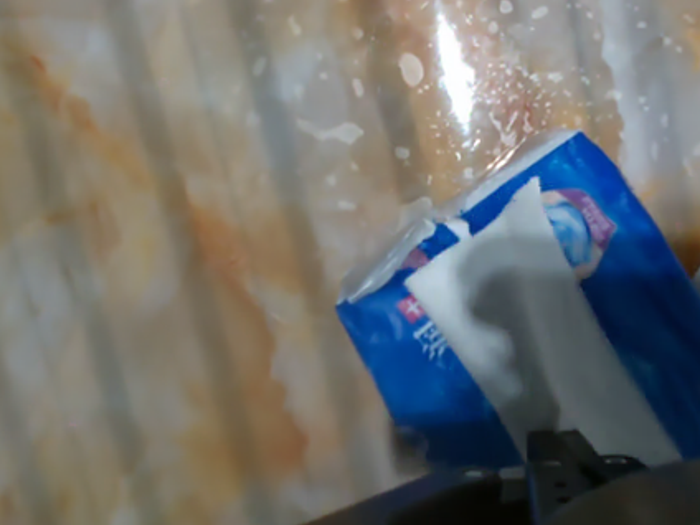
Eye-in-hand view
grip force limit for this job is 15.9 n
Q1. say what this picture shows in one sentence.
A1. a blue plastic packet with a white strip across it sits on a shiny, marbled tan and white surface, with a dark gripper at the bottom edge.

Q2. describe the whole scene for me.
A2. a shiny surface with blurry tan, orange and white marbling and greyish stripes fills most of the view, with pale specks and a bright glare near the top. a blue packet with some printing and a white strip across it lies on the right. part of a dark gripper shows at the bottom.

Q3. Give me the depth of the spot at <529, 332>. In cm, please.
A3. around 20.2 centimetres

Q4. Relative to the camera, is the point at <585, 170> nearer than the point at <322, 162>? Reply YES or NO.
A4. YES

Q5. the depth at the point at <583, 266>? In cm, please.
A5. around 22.7 centimetres

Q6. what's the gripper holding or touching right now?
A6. it looks to be at or over the end of a white strip lying across a blue packet, but i can't tell if it's actually gripping it.

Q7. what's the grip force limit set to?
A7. the grip force limit is 15.9 n.

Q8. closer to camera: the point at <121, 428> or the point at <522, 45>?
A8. the point at <522, 45>

